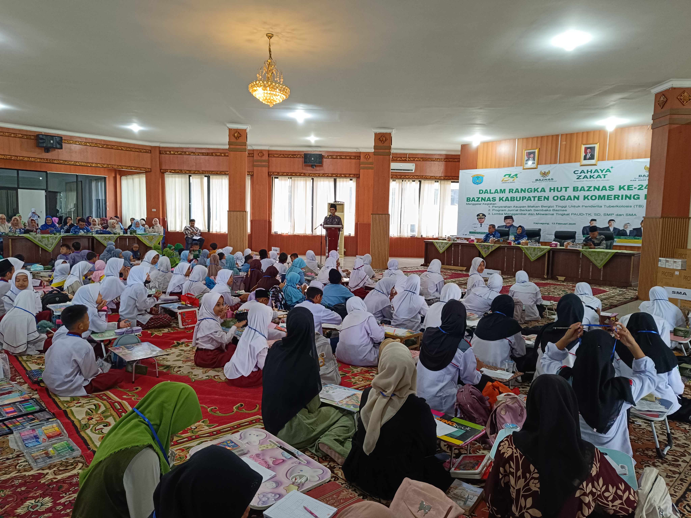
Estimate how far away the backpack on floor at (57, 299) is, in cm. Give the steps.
Endpoints: (42, 309), (70, 298)
True span: about 39.6 cm
Span in pixels = sqrt((70 - 42)^2 + (309 - 298)^2) = 30 px
Focal length: about 440 px
Depth = focal length * true span / span in pixels = 440 * 39.6 / 30 = 580.8 cm
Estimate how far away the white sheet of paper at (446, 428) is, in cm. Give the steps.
Endpoints: (434, 419), (457, 430)
True span: about 14.6 cm
Span in pixels = sqrt((457 - 434)^2 + (430 - 419)^2) = 25 px
Depth = focal length * true span / span in pixels = 440 * 14.6 / 25 = 257.0 cm
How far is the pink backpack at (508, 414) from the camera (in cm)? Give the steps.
Endpoints: (512, 393), (492, 444)
True span: about 32.3 cm
Span in pixels = sqrt((512 - 492)^2 + (444 - 393)^2) = 55 px
Depth = focal length * true span / span in pixels = 440 * 32.3 / 55 = 258.4 cm
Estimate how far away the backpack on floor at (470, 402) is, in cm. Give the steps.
Endpoints: (456, 397), (490, 410)
True span: about 25.2 cm
Span in pixels = sqrt((490 - 456)^2 + (410 - 397)^2) = 36 px
Depth = focal length * true span / span in pixels = 440 * 25.2 / 36 = 308.0 cm
